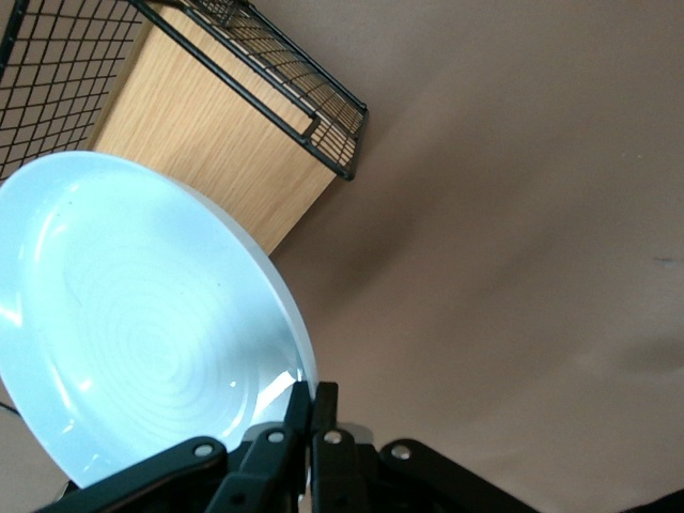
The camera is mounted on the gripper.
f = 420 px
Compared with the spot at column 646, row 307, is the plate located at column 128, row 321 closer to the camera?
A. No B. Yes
B
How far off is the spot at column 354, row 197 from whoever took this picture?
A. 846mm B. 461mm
B
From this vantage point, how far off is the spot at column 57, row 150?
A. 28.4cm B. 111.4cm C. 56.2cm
A
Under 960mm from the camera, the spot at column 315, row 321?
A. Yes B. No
A
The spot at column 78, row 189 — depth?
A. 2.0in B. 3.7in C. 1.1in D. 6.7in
D
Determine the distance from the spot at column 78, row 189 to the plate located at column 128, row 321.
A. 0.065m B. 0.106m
A
